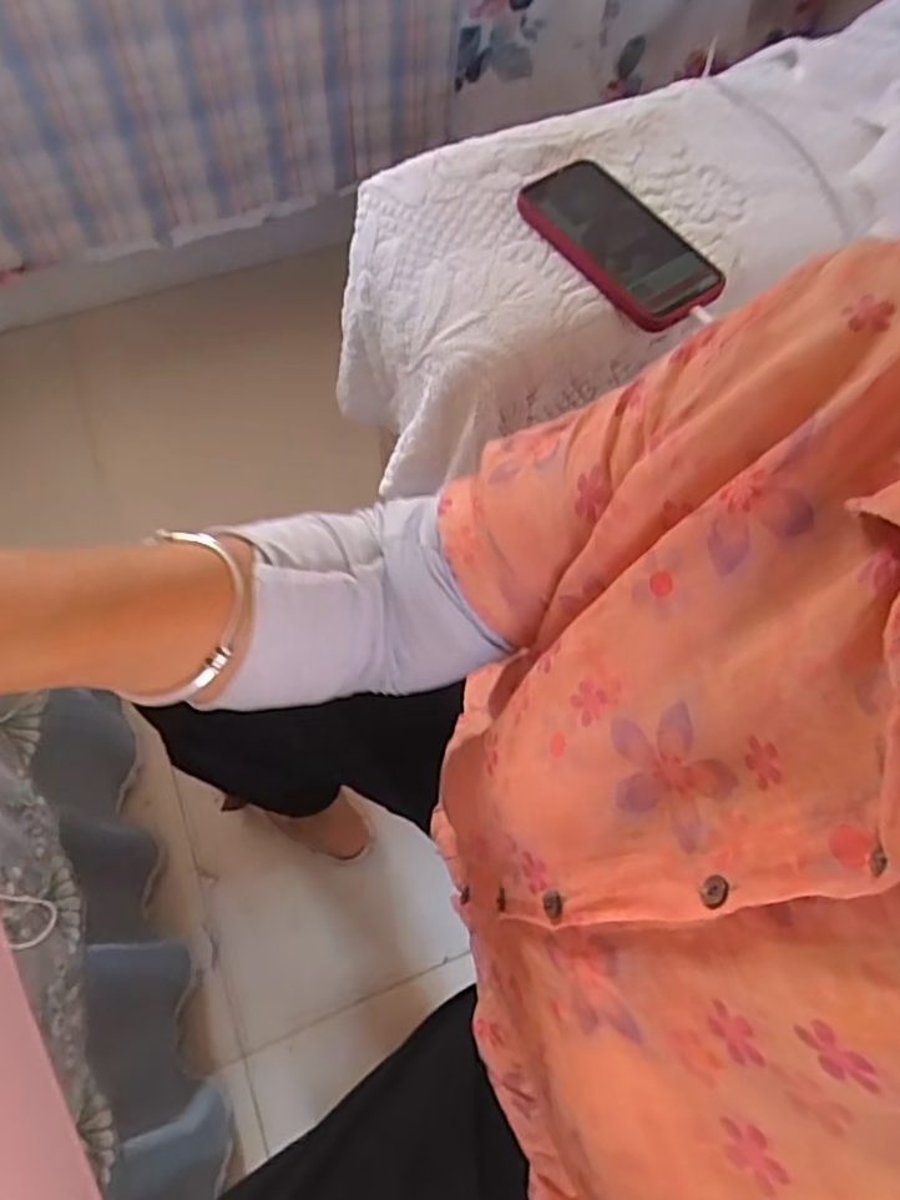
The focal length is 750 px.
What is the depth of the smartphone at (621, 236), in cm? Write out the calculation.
Opposite edges: (540, 177), (705, 321)
Real span across the line of sight ≈ 17.0 cm
Apparent span = √((705 − 540)² + (321 − 177)²) = 219 px
Distance from the camera = focal length × real span ÷ apparent span = 750 × 17.0 ÷ 219 = 58.2 cm
